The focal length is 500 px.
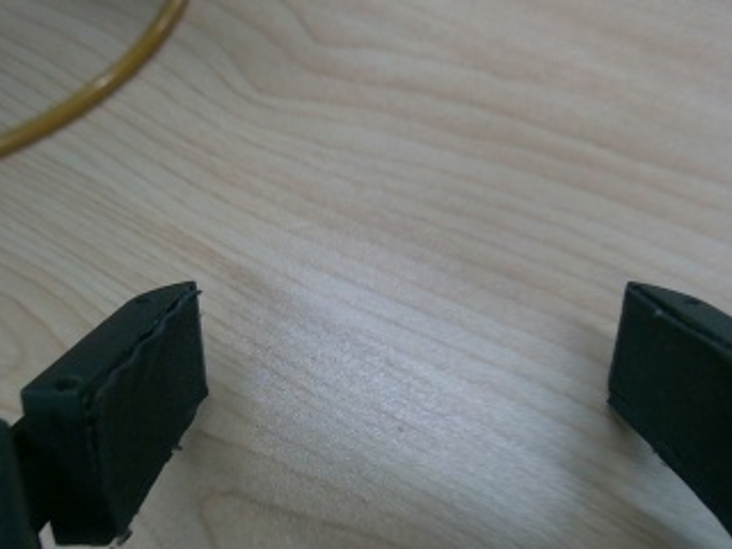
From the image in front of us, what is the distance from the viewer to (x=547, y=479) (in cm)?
10.0

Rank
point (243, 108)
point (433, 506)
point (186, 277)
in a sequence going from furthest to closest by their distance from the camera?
point (243, 108), point (186, 277), point (433, 506)

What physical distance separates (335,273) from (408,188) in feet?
0.099

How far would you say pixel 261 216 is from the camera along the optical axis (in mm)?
128

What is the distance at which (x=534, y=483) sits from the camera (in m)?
0.100

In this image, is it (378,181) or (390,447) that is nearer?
(390,447)

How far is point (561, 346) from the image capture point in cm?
11.1

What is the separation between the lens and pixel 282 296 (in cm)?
11.9

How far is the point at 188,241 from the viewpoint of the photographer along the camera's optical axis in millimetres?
126

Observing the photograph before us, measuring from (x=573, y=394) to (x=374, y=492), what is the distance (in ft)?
0.155

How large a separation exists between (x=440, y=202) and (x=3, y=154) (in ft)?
0.409

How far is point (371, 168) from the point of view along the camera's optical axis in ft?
0.436

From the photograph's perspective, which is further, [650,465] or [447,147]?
[447,147]

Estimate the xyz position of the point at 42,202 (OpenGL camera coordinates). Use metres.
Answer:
(-0.088, 0.020, -0.135)

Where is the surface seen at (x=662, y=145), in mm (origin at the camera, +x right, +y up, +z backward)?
(79, 34, -132)

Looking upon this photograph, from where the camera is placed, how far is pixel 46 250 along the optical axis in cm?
12.8

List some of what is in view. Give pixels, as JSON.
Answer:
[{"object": "ring", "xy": [30, 126]}]

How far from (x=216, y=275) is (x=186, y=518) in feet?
0.176
